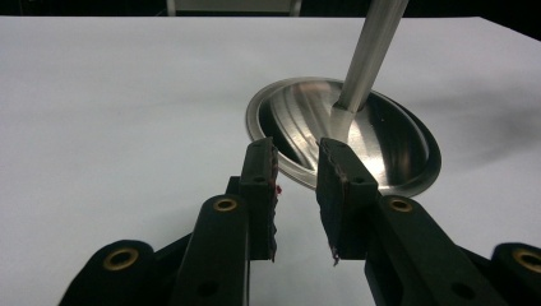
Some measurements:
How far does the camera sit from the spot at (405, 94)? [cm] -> Around 27 centimeters.
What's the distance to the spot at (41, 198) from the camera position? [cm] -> Around 13 centimeters.
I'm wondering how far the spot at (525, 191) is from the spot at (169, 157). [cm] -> Around 24 centimeters.
